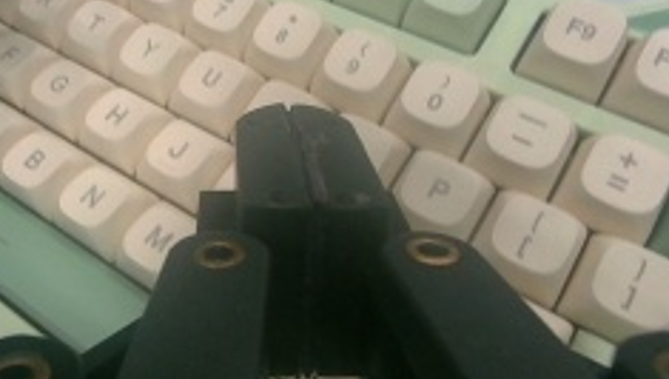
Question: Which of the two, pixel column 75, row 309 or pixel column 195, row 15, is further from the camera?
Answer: Pixel column 195, row 15 is more distant.

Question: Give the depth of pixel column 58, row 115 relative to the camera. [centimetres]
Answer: It's about 13.9 cm away.

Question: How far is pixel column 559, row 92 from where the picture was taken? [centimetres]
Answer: Looks like 14.1 cm.

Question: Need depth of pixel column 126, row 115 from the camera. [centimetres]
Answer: Roughly 13.7 cm from the viewpoint.

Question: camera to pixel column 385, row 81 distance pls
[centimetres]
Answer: Approximately 13.6 cm.

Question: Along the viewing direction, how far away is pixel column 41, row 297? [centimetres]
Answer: Roughly 12.1 cm.

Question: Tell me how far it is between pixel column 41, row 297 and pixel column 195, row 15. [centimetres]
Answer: About 7.5 cm, straight-line.

